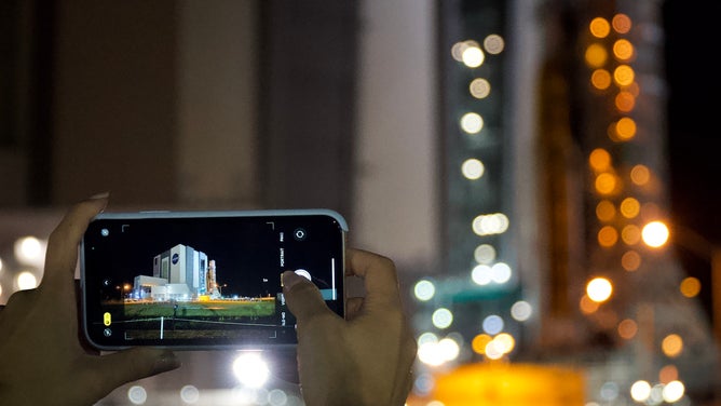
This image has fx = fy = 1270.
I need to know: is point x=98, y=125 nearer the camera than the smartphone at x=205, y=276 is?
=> no
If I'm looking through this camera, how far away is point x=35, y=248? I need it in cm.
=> around 104.0cm
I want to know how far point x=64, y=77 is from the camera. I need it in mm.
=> around 1061mm
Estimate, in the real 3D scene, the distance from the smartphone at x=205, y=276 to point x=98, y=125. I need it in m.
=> around 0.357m
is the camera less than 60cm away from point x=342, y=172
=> no
